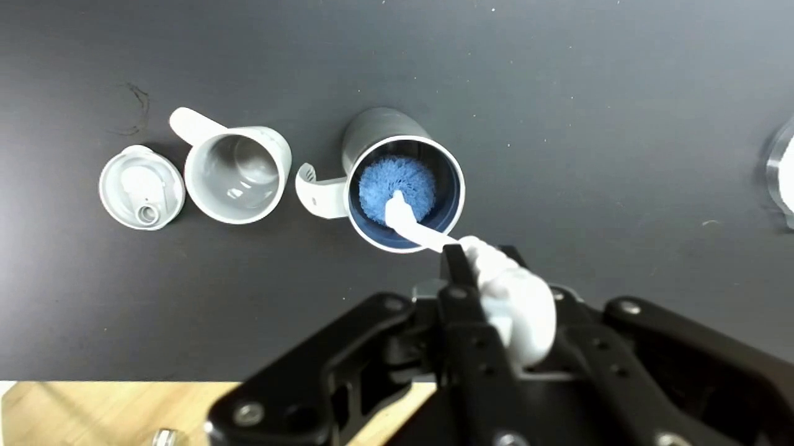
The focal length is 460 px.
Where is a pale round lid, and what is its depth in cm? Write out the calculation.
Position in the image: (141, 184)
Edges: (108, 163), (174, 216)
Size in the image = √((174 - 108)² + (216 - 163)²) = 85 px
True size ≈ 8.9 cm
Depth = focal length · true size / size in the image = 460 · 8.9 / 85 = 48.2 cm
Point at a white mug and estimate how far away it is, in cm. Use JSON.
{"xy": [238, 163], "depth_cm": 51.4}
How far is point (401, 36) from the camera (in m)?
0.500
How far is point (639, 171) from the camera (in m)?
0.579
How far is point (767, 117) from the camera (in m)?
0.576
